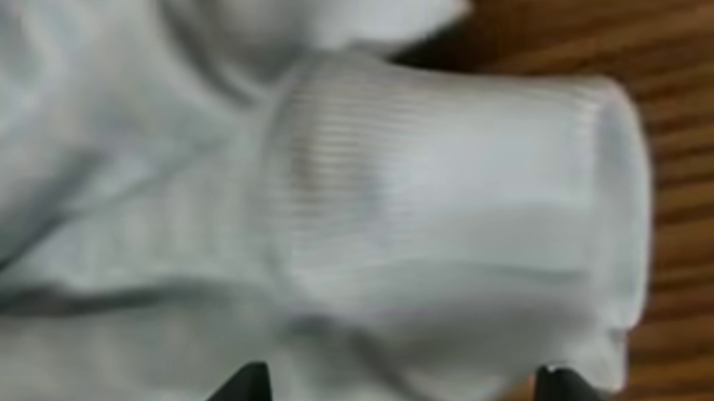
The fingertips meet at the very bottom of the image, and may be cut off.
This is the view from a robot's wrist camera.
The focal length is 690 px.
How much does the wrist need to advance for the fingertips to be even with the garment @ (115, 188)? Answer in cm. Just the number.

3.1

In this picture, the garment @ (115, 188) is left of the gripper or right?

left

